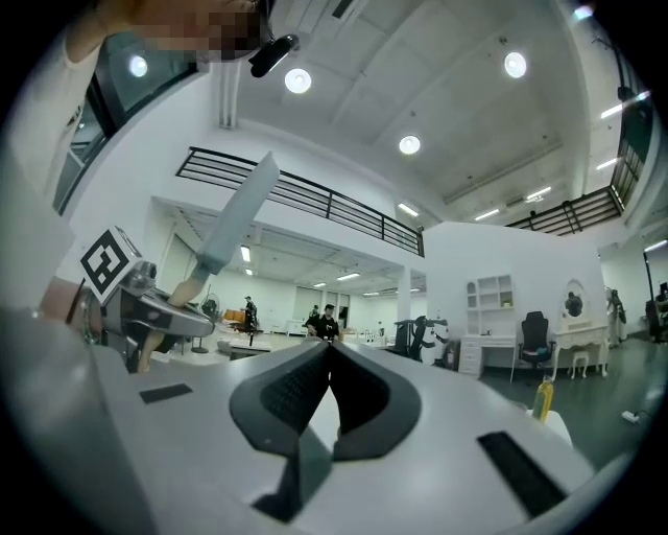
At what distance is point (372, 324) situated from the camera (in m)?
8.220

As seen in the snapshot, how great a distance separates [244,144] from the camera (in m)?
2.879

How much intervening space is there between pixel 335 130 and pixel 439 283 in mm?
5224

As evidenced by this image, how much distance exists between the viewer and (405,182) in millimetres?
4804

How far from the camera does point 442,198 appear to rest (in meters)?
5.738

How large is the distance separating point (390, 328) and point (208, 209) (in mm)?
8323

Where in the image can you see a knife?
(241, 214)

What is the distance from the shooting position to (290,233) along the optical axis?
2.704 m

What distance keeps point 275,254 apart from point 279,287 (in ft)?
11.289

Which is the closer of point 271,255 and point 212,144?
point 212,144

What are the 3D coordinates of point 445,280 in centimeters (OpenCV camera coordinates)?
(270.4, 37.1, 336.4)

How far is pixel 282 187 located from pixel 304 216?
848 mm

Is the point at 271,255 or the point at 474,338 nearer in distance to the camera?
the point at 474,338

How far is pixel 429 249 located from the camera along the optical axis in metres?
3.967

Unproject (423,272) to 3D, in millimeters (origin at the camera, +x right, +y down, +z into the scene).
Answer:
(2455, 189, 4002)

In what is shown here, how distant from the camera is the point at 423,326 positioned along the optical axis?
2.097 m

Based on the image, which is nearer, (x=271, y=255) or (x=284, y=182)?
(x=284, y=182)

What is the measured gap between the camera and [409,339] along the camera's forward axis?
258.0 centimetres
